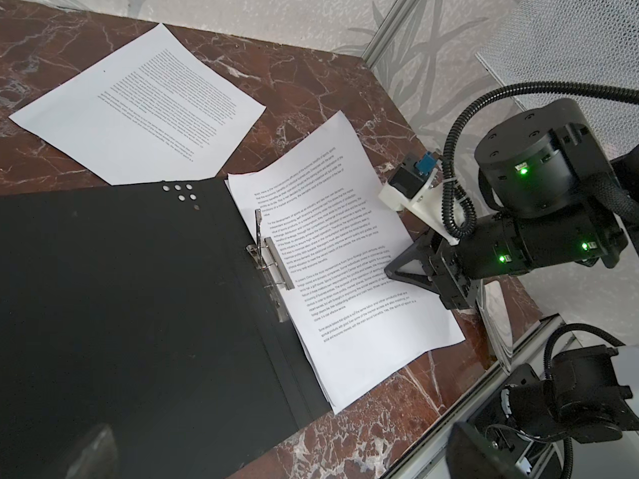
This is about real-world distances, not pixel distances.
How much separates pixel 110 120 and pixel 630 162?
0.53m

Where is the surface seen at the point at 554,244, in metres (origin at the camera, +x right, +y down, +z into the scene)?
(0.194, 0.004, 0.308)

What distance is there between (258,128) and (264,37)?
0.989ft

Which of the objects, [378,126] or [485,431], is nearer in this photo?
[485,431]

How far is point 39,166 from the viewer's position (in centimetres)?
33.0

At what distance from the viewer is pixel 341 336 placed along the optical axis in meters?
0.43

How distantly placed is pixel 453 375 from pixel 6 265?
1.803 feet

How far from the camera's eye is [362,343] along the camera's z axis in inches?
17.29

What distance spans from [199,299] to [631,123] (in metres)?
0.74

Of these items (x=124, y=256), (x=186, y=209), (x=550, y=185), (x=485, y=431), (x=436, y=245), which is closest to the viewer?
(x=550, y=185)

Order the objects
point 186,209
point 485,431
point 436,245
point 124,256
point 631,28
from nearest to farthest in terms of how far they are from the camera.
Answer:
point 124,256
point 436,245
point 186,209
point 485,431
point 631,28

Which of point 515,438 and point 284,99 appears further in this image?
point 284,99

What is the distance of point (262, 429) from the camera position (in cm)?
32.3

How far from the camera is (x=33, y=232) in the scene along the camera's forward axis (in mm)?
295

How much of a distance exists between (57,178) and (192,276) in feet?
0.57

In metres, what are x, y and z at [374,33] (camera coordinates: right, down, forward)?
(0.133, -0.495, 0.906)

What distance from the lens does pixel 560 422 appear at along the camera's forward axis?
0.45 m

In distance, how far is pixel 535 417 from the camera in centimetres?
47.8

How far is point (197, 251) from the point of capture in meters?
0.38

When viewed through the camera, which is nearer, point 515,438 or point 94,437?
point 94,437

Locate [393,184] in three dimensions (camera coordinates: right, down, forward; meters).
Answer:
(0.072, -0.052, 0.358)

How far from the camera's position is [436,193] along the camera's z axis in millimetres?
352

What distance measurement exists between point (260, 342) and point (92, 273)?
18.4cm
